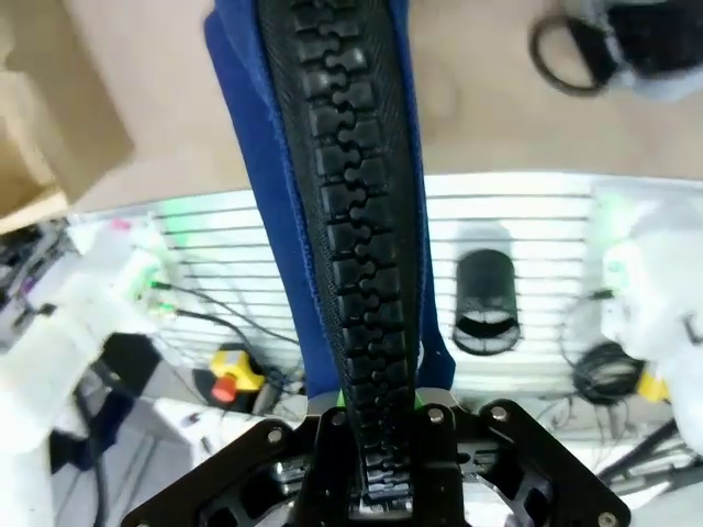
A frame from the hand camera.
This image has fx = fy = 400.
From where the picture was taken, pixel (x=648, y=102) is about 18.7 centimeters away.
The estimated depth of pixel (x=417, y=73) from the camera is 21.6 centimeters.
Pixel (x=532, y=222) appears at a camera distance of 43.0 centimeters.
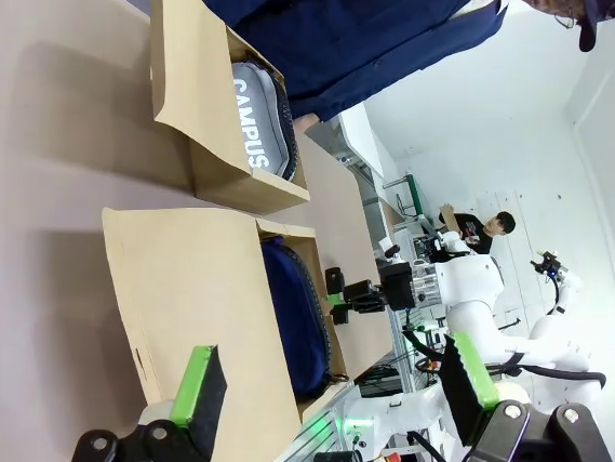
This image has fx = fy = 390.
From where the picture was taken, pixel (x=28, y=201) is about 27.1 centimeters away.
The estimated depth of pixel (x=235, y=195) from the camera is 51.1 centimeters.
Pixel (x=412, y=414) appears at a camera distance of 101.8 centimeters.
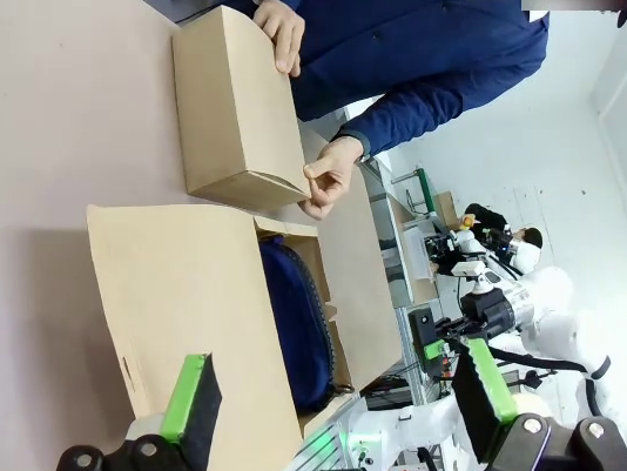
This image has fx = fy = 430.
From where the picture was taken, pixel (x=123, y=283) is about 27.2 centimeters away.
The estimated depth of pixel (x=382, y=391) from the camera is 272.0 centimeters.
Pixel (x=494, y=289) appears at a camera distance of 71.7 centimeters.
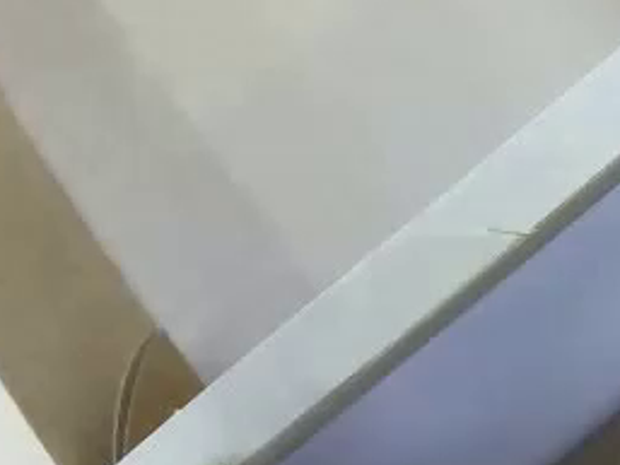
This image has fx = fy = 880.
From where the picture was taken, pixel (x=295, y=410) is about 15.6 centimeters away.
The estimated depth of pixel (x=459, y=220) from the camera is 15.3 centimeters.
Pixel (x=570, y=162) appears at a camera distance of 15.1 centimeters.
